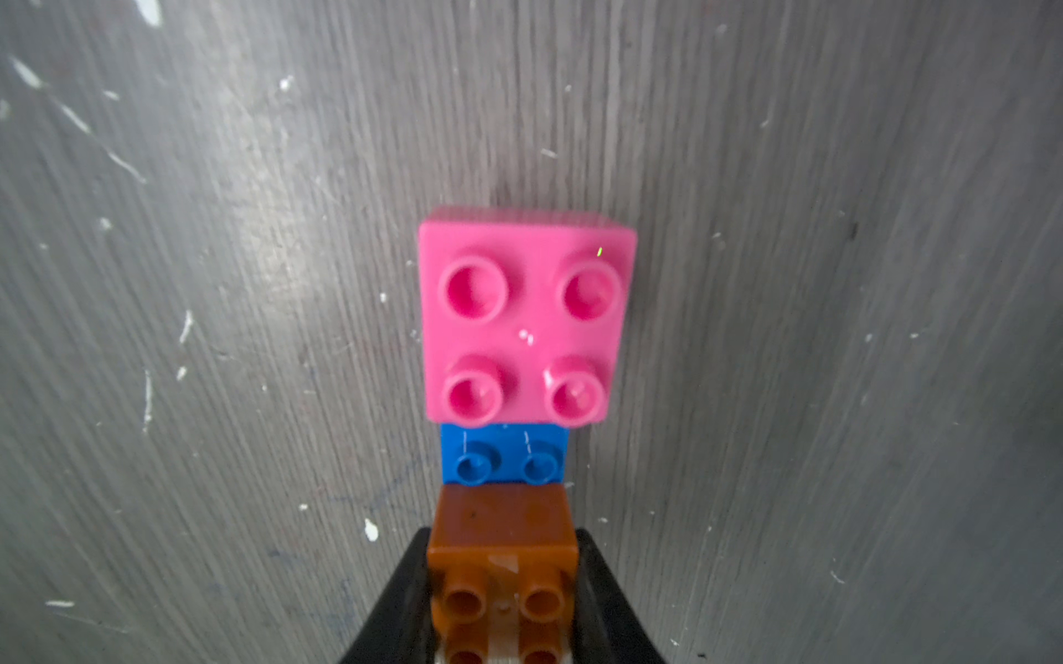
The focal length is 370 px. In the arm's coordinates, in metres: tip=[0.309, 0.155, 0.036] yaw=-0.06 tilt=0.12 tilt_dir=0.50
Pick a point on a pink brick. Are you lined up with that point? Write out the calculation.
Pink brick: pixel (526, 278)
Going straight down, the gripper lands at: (519, 545)
Gap right in the image ≈ -0.001 m
Gap up in the image ≈ 0.069 m
Image right, in the arm's axes = (cos(yaw), sin(yaw)) = (cos(-0.06), sin(-0.06)) = (0.998, -0.060)
Image up, in the arm's axes = (-sin(yaw), cos(yaw)) = (0.060, 0.998)
Move = gap right · image right + gap up · image up = -0.001 · (0.998, -0.060) + 0.069 · (0.060, 0.998) = (0.003, 0.069) m
New position = tip + move = (0.309, 0.155) + (0.003, 0.069) = (0.312, 0.224) m
Distance to move = √(0.003² + 0.069²) = 0.069 m
Lined up (within 0.02 m)? 0.069 ≥ 0.02, so no
